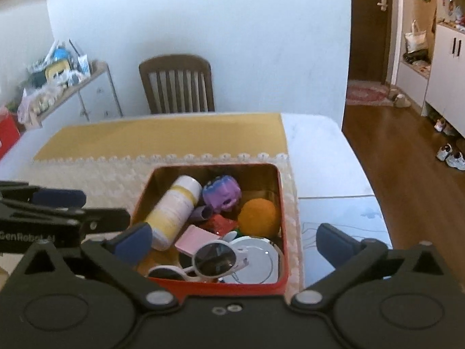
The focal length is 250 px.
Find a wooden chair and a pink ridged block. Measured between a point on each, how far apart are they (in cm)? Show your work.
Wooden chair: pixel (177, 84), depth ~ 121.8 cm
Pink ridged block: pixel (192, 240), depth ~ 29.0 cm
Offset across the image ~ 56.1 cm
Depth offset = 121.8 - 29.0 = 92.8 cm
Straight-line distance = sqrt(offset across the image**2 + depth offset**2) = sqrt(56.1**2 + 92.8**2) = 108.4 cm
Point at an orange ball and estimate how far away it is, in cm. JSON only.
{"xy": [258, 218], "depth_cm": 28.2}
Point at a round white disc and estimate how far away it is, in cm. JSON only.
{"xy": [261, 257], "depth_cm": 26.1}
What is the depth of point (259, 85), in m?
1.238
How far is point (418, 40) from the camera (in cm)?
195.8
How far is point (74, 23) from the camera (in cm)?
102.6
